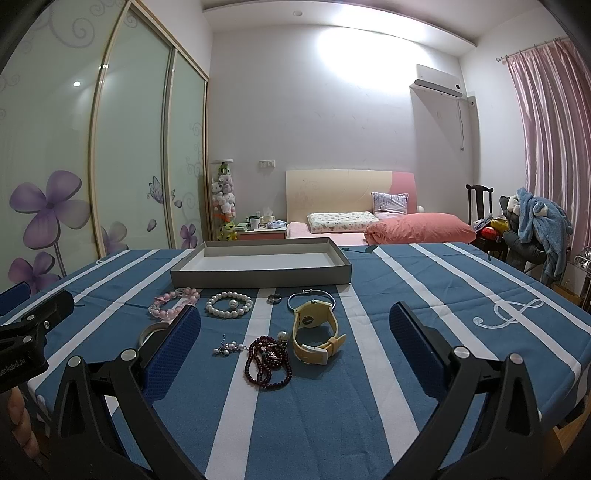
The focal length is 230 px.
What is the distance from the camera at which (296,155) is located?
231.3cm

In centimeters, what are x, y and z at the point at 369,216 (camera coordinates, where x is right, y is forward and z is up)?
(73.1, 215.2, 23.2)

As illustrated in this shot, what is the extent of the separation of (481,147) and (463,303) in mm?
3194

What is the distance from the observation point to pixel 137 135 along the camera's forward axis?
109.9 cm

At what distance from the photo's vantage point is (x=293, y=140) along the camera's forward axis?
227.5cm

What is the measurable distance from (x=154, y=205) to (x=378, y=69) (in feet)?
9.15

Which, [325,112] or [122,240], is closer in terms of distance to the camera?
[122,240]

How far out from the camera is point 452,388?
4.3cm

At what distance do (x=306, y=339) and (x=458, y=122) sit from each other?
11.100 feet

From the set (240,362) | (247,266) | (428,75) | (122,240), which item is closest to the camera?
(240,362)

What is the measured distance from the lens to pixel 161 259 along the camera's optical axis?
53.4cm

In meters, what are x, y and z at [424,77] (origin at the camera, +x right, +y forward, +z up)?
(1.594, 1.926, 1.998)

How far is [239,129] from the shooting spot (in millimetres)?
2233

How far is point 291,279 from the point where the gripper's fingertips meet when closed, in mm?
248

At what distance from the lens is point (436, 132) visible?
2227mm

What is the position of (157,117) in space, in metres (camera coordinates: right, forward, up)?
(-1.029, 1.299, 0.919)

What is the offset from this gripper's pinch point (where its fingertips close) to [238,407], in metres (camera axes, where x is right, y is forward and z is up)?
(-0.049, 0.021, -0.105)

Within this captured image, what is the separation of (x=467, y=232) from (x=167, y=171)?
2158 millimetres

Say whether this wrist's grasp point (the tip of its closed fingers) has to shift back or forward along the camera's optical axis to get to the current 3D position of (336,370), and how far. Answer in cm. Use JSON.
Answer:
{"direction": "forward", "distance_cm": 6.4}

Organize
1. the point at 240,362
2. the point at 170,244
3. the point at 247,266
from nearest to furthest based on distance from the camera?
the point at 240,362 → the point at 247,266 → the point at 170,244

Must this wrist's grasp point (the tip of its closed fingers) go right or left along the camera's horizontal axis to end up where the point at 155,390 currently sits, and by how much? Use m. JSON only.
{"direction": "left", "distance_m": 0.050}

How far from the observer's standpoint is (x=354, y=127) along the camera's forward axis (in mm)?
2241

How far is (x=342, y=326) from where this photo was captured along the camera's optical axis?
0.27 meters

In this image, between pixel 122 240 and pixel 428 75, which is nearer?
pixel 122 240

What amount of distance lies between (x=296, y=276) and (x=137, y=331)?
0.26 meters

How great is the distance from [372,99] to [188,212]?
91.23 inches

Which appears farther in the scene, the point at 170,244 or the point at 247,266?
the point at 170,244
